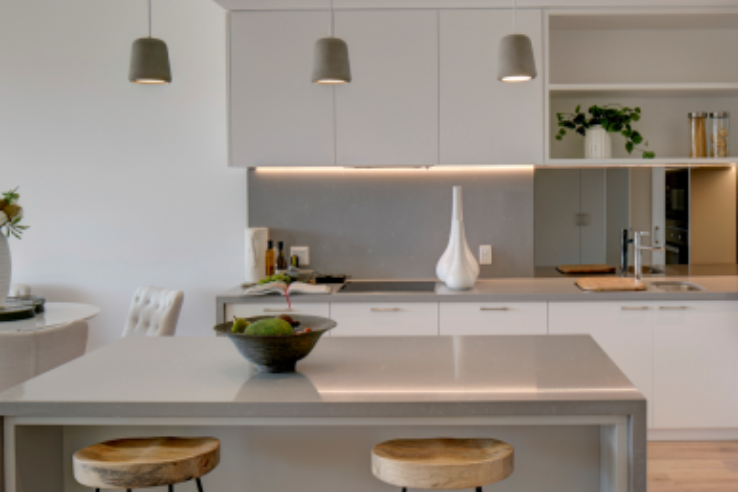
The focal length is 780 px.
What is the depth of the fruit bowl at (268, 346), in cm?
211.5
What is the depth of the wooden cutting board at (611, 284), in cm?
415.0
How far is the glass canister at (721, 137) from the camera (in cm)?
443.4
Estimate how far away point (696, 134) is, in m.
4.46
